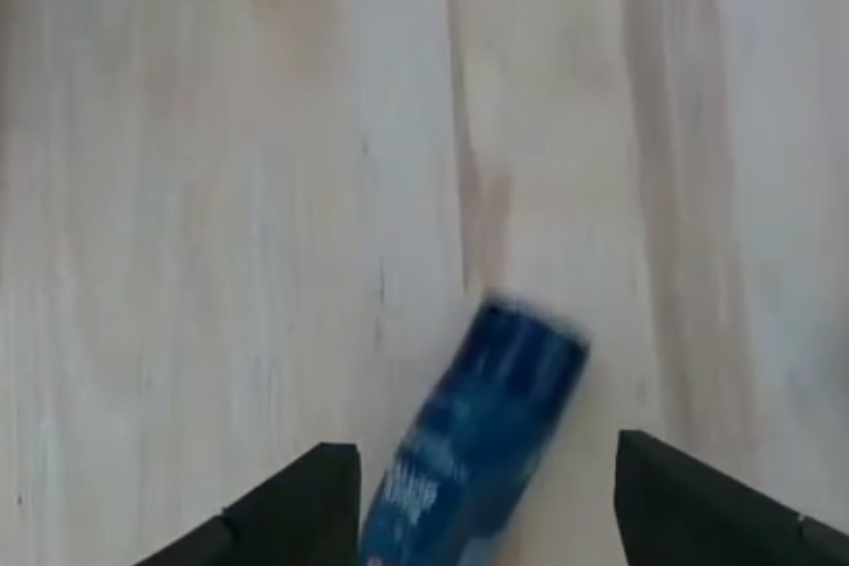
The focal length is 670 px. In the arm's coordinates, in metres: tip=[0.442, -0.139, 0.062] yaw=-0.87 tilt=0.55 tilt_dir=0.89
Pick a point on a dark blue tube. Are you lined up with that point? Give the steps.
Dark blue tube: at (459, 500)
Where the gripper would land: (489, 458)
Gap right in the image: about -0.007 m
Gap up in the image: about -0.010 m
Image right, in the arm's axes = (cos(yaw), sin(yaw)) = (cos(-0.87), sin(-0.87)) = (0.645, -0.764)
Image up, in the arm's axes = (-sin(yaw), cos(yaw)) = (0.764, 0.645)
Move = gap right * image right + gap up * image up = -0.007 * (0.645, -0.764) + (-0.010) * (0.764, 0.645) = (-0.012, -0.001) m
Target = tip + move = (0.442, -0.139) + (-0.012, -0.001) = (0.430, -0.140) m
Distance to move = sqrt((-0.012)^2 + (-0.001)^2) = 0.012 m
Lined up (within 0.02 m)? 0.012 < 0.02, so yes
